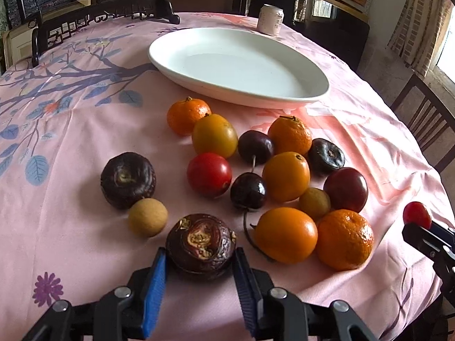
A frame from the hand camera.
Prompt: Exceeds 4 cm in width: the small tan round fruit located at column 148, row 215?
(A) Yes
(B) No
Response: B

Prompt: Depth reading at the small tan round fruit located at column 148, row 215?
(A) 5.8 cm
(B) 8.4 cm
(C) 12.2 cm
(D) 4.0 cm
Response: C

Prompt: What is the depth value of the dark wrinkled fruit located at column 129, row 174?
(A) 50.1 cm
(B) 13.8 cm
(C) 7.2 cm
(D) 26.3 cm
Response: B

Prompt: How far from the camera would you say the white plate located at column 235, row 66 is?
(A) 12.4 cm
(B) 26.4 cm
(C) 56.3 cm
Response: B

